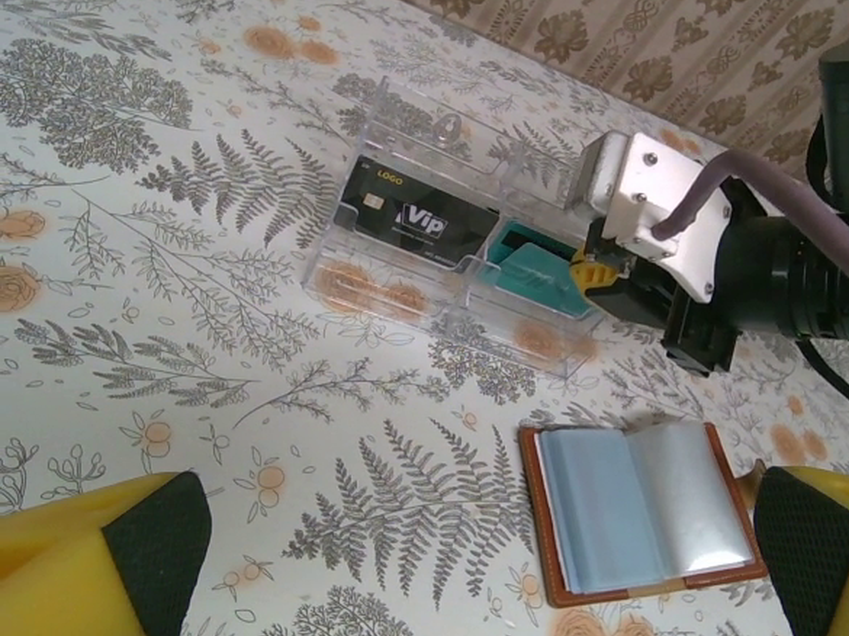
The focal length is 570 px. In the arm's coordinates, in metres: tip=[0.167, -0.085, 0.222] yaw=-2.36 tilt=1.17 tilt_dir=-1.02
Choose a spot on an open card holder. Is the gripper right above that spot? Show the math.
Open card holder: at (639, 507)
Where the gripper would land: (245, 635)
Offset right in the picture ≈ 0.225 m
Offset up in the picture ≈ 0.079 m
Picture right, in the arm's axes = (cos(yaw), sin(yaw)) = (cos(-2.36), sin(-2.36)) = (-0.710, -0.704)
Picture up, in the arm's axes = (-sin(yaw), cos(yaw)) = (0.704, -0.710)
Move = offset right * picture right + offset up * picture up = 0.225 * (-0.710, -0.704) + 0.079 * (0.704, -0.710) = (-0.104, -0.214) m
New position = tip + move = (0.167, -0.085) + (-0.104, -0.214) = (0.063, -0.299) m
Distance to move = sqrt((-0.104)^2 + (-0.214)^2) = 0.238 m
Lined up (within 0.02 m)? 0.238 >= 0.02, so no
